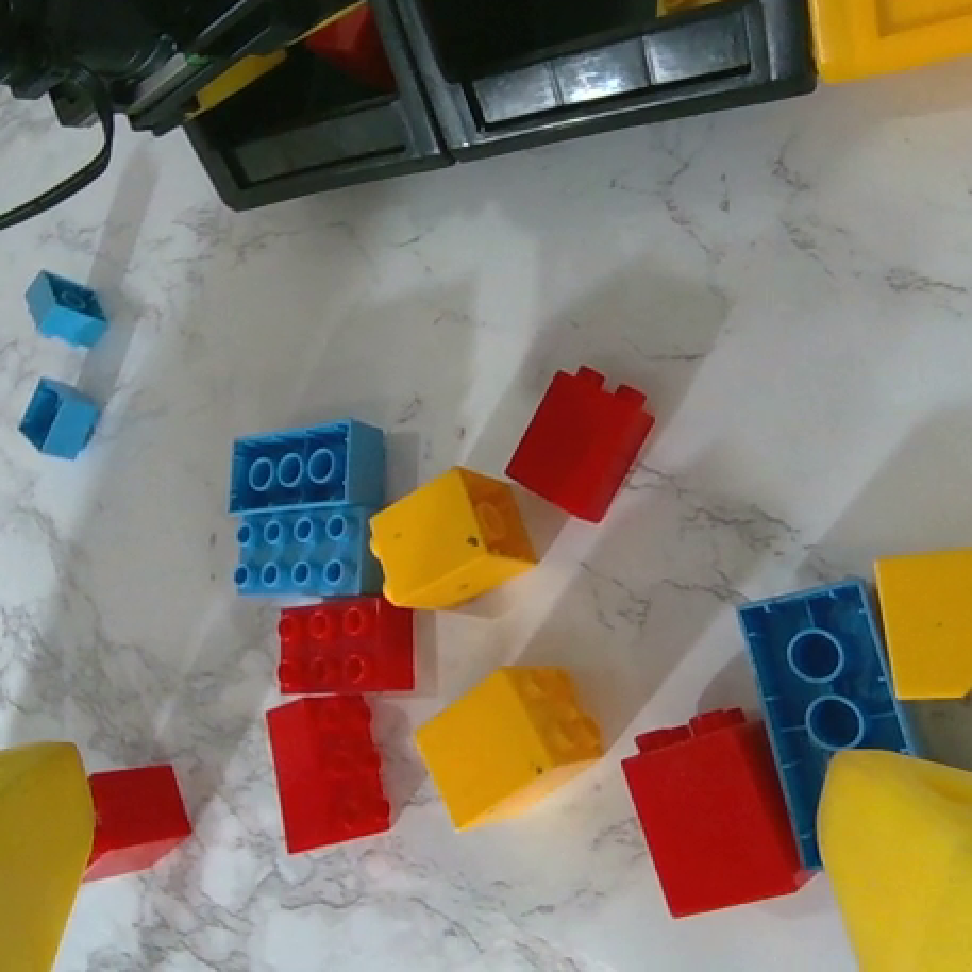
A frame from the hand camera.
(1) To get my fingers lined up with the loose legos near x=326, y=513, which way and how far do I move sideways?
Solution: left 48 mm
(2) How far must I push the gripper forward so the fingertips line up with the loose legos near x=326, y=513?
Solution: 204 mm
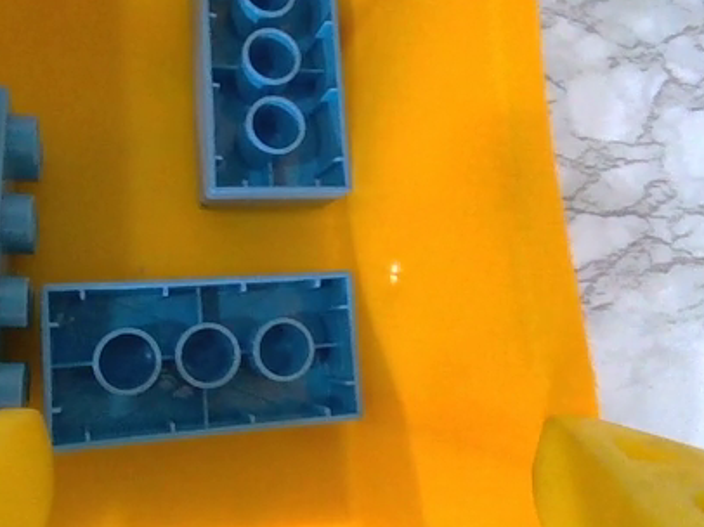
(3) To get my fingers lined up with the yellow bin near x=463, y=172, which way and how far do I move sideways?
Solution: right 29 mm
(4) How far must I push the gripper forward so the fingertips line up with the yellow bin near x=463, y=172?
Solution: 40 mm
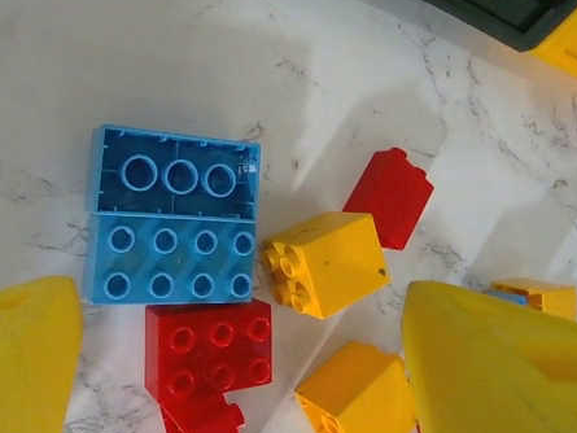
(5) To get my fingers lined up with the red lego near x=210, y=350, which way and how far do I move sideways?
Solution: left 12 mm
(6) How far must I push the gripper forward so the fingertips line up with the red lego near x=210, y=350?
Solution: 60 mm
